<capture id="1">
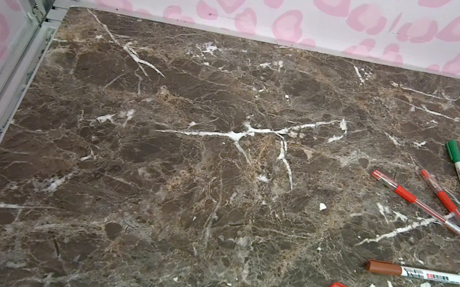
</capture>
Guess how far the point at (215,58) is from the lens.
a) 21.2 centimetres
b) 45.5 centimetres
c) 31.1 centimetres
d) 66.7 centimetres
b)
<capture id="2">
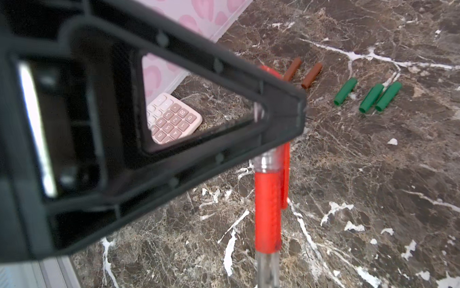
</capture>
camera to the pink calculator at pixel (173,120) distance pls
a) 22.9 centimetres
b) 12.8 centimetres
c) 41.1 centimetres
c)
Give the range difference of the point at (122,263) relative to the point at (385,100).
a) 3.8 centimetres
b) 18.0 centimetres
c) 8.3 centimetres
c)
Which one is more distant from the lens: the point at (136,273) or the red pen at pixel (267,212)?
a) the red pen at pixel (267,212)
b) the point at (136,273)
b)
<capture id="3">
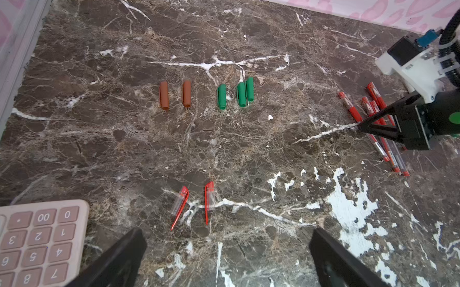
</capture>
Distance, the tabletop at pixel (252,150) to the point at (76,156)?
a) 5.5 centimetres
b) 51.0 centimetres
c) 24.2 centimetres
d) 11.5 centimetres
c)
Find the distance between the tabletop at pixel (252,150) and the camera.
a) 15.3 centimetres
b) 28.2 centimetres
b)
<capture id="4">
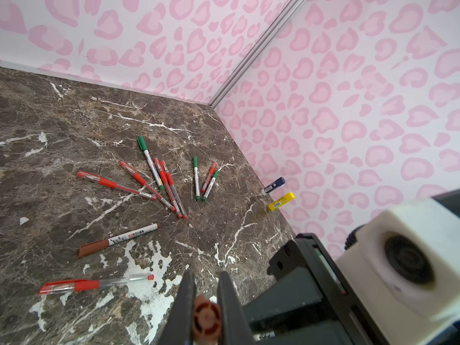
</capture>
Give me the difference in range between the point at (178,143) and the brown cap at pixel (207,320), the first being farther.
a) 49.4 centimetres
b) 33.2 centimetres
a)
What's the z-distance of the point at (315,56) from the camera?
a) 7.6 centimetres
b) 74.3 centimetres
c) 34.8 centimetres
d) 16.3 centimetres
b)
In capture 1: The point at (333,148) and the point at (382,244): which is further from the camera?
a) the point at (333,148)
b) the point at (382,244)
a)
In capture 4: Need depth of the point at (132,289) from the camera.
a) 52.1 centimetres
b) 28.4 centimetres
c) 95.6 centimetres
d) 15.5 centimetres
b)
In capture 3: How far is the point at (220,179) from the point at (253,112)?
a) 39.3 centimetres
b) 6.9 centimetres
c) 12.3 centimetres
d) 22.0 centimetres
c)
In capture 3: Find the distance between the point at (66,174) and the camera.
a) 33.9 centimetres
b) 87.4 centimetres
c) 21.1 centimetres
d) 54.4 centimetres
c)
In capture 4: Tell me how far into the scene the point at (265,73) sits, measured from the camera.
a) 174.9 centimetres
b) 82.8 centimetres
b)
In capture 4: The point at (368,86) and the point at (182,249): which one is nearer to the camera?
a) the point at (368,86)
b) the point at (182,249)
b)
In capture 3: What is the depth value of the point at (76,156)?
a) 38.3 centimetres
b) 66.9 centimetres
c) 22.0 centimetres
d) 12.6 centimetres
c)
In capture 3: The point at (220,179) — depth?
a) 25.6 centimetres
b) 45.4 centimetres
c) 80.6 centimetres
a)
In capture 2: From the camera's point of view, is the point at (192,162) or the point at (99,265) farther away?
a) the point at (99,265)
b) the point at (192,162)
a)
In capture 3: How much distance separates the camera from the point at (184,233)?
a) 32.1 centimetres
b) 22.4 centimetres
b)
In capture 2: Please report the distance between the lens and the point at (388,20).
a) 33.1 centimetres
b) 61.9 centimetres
a)
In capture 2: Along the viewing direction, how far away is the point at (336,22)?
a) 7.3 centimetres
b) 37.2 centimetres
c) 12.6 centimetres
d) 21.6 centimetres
b)
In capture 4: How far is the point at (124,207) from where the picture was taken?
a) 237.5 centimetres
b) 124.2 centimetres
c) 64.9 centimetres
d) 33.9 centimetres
d)
